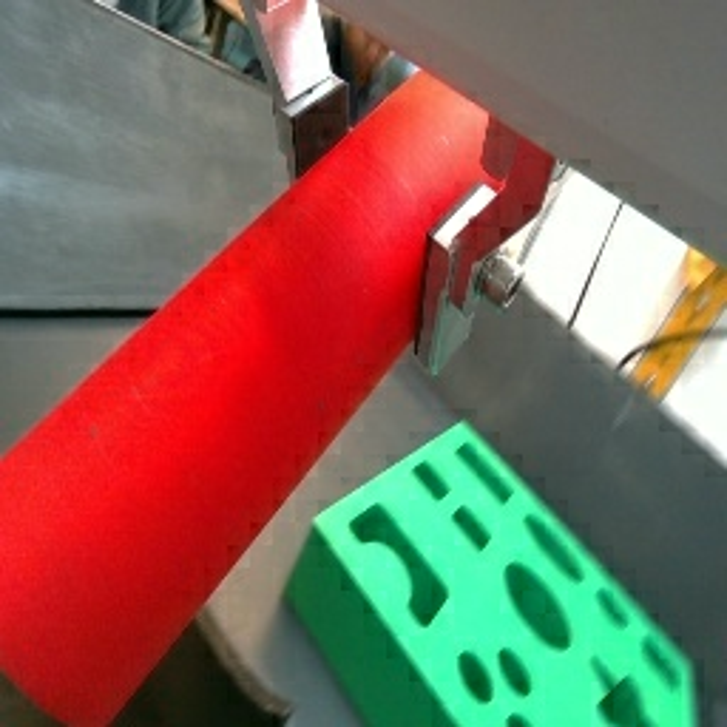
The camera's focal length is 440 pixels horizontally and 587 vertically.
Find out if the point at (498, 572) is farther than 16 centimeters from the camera yes
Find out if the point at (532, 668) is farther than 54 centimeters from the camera no
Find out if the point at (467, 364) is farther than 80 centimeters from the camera no
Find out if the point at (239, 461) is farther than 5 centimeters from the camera yes
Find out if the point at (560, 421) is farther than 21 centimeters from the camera yes
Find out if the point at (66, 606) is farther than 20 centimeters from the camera no
